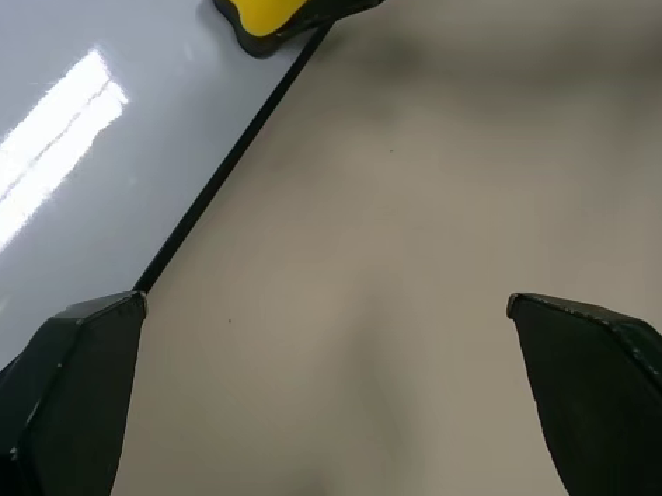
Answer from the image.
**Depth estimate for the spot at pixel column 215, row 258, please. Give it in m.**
0.184 metres.

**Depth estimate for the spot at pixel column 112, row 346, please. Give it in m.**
0.082 metres.

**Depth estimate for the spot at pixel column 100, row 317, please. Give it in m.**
0.077 metres.

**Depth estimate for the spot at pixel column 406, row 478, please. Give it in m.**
0.145 metres.

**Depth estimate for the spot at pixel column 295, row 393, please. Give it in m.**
0.157 metres.

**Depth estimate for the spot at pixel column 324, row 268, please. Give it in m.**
0.186 metres.

